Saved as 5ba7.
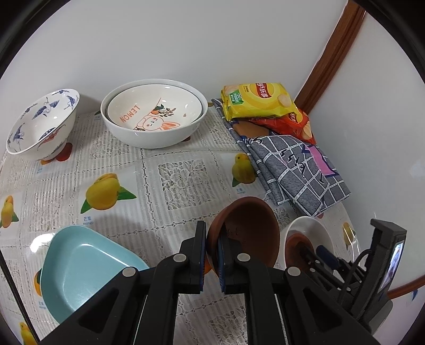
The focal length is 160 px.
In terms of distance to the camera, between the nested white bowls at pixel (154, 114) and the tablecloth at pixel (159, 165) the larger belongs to the nested white bowls.
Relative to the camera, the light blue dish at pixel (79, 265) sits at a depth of 13.1 centimeters.
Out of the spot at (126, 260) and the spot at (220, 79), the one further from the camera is the spot at (220, 79).
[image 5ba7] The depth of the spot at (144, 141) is 22.6 centimeters.
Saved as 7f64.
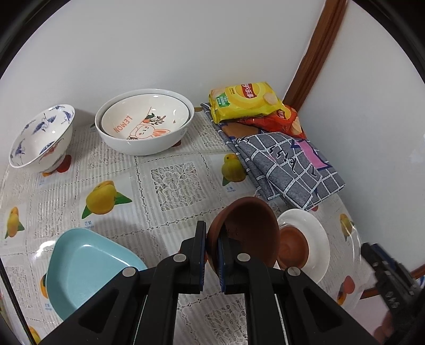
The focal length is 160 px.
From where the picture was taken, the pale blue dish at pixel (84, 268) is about 14.5 centimeters away.
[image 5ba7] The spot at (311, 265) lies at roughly 16.5 centimeters from the camera.
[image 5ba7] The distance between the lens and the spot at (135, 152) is 26.2 centimeters.
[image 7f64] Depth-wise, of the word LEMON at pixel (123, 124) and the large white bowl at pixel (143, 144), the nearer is the large white bowl.
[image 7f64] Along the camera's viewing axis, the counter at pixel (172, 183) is 27.1 centimeters out.
